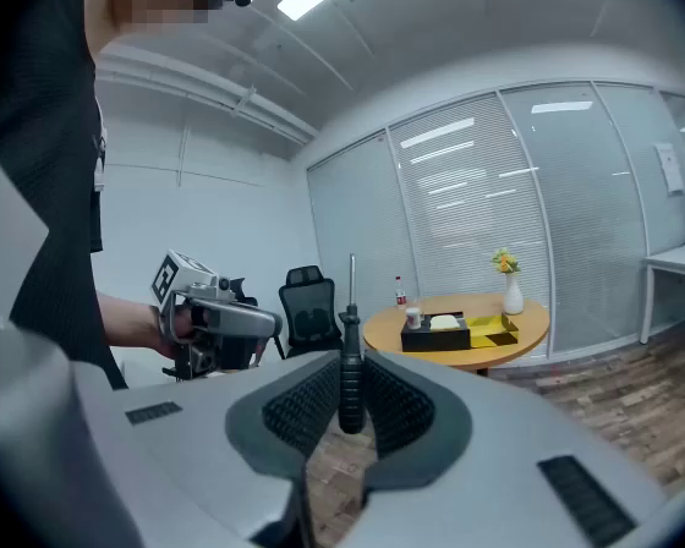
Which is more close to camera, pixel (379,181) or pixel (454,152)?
pixel (454,152)

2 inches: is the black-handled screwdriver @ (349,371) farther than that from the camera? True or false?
true

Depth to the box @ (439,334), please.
23.5 inches

